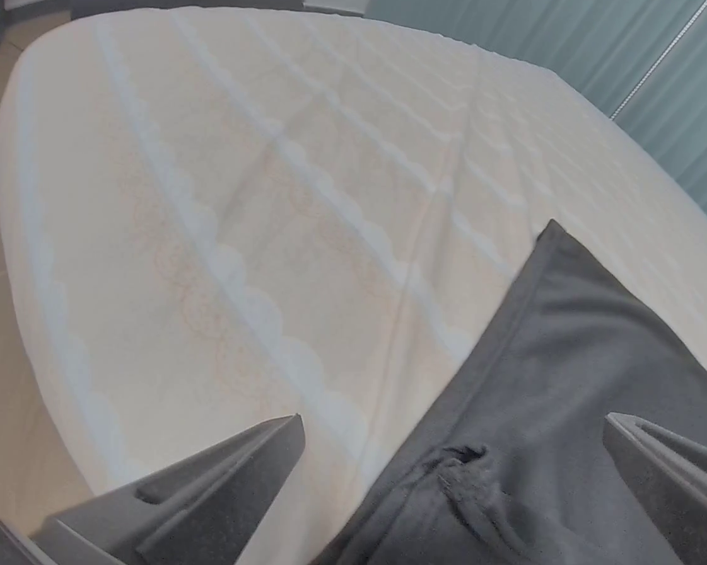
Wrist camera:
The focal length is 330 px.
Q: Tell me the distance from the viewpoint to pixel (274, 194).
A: 185 mm.
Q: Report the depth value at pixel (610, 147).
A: 550 mm.
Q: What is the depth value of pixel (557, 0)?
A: 959 mm.
